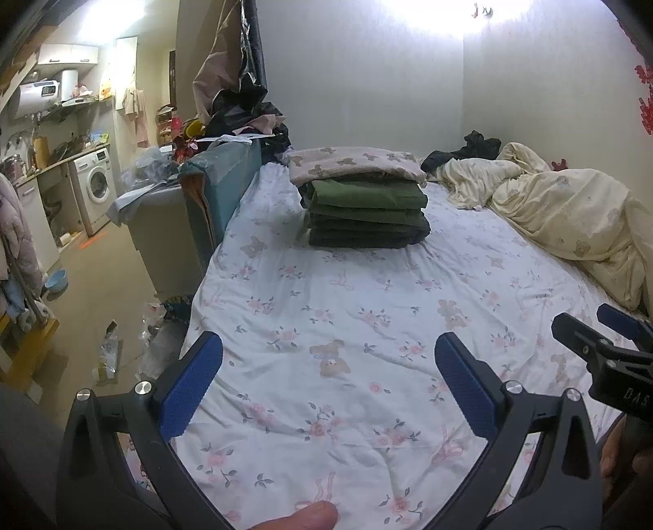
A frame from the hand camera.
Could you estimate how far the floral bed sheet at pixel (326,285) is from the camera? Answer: 46.2 centimetres
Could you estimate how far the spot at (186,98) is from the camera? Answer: 113.4 centimetres
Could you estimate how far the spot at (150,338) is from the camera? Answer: 72.1 centimetres
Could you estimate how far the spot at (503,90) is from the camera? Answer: 97.6 centimetres
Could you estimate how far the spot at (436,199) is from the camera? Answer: 92.5 centimetres
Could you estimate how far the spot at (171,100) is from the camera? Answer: 235.6 centimetres
